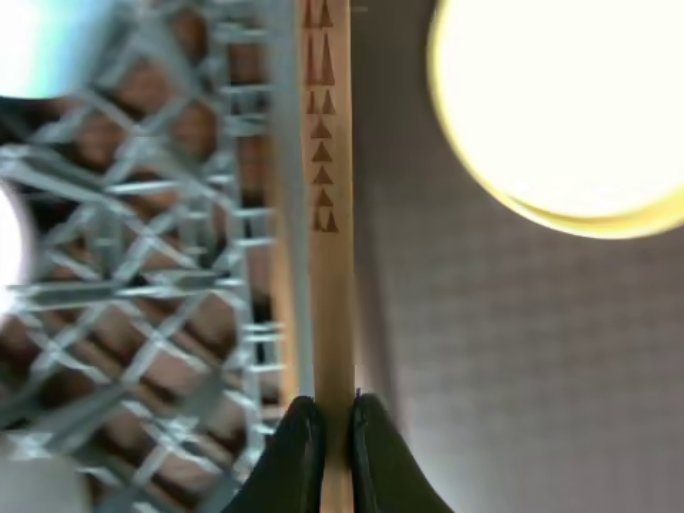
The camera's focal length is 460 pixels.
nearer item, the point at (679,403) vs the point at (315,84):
the point at (315,84)
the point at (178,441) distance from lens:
9.6 inches
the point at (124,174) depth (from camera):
9.5 inches
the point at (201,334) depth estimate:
9.8 inches
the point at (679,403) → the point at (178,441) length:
11.2 inches
